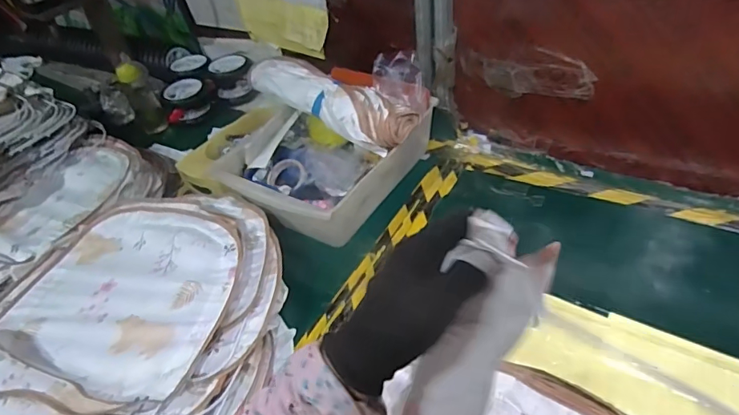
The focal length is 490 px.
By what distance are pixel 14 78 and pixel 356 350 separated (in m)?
1.20

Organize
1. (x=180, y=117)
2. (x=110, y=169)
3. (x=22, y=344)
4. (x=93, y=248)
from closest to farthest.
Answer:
(x=22, y=344)
(x=93, y=248)
(x=110, y=169)
(x=180, y=117)

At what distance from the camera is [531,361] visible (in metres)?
0.76

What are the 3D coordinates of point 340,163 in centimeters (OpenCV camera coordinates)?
(-6.1, -9.2, 101.0)

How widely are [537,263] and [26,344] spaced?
31.33 inches

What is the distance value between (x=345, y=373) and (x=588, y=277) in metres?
0.67

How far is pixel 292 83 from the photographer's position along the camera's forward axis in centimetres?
107.2

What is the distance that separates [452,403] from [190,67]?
139.1 cm

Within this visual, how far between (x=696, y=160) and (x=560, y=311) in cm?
46.0

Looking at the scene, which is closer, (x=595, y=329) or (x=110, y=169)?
(x=595, y=329)

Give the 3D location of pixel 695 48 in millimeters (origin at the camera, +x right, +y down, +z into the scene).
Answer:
(557, -272, 833)

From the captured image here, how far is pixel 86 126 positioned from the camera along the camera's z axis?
1.19 m

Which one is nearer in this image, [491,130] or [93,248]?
[93,248]

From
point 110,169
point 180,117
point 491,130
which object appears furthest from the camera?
point 180,117

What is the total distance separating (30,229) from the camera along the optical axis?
0.99m

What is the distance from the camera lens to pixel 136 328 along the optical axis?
777mm

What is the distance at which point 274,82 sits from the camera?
1082 mm

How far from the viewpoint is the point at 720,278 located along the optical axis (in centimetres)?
79.1

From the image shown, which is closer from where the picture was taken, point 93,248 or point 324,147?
point 93,248

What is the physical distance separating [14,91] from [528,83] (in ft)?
3.65

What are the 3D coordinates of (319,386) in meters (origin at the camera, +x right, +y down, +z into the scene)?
(-0.032, 0.116, 0.315)

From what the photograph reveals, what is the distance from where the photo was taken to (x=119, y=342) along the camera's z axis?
75.9 cm

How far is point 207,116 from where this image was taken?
1.46m
